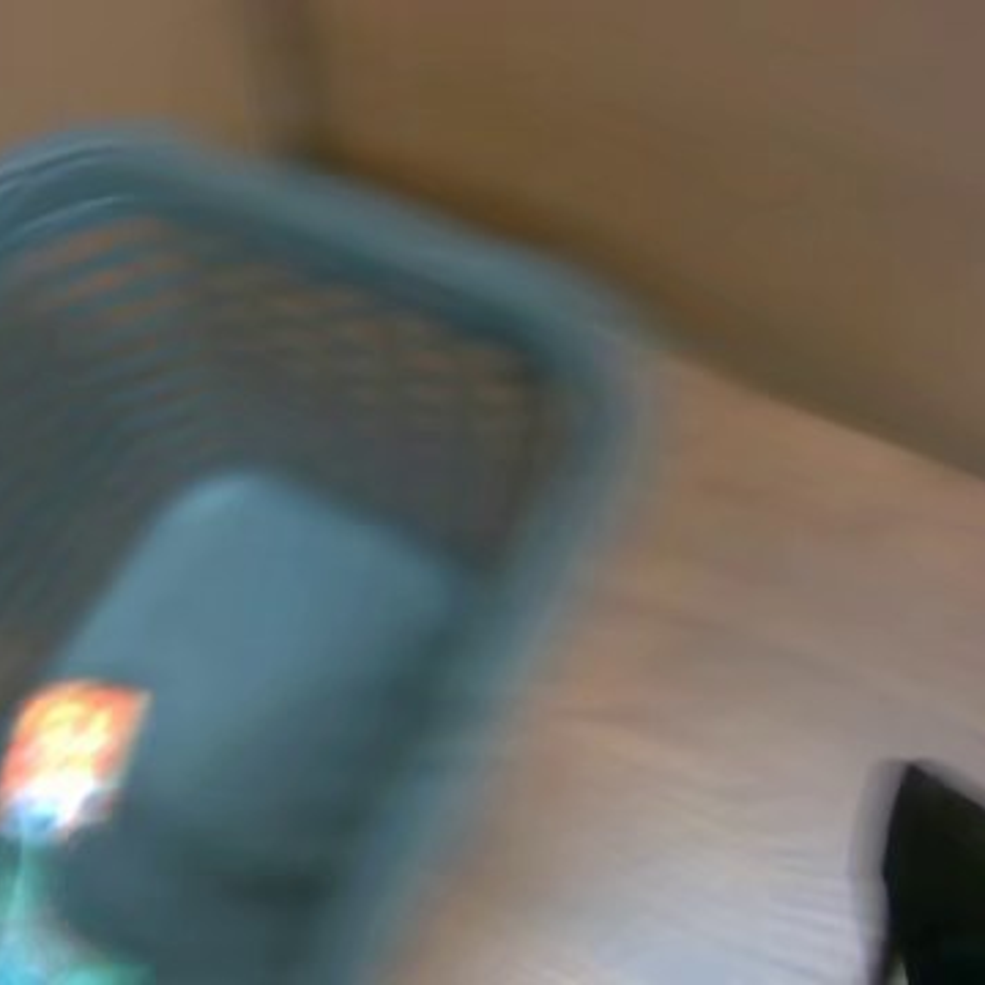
(1) Can you see the basket?
Solution: Yes.
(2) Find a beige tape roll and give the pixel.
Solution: This photo doesn't show any beige tape roll.
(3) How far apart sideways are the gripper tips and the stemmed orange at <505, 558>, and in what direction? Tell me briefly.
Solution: I don't see a stemmed orange.
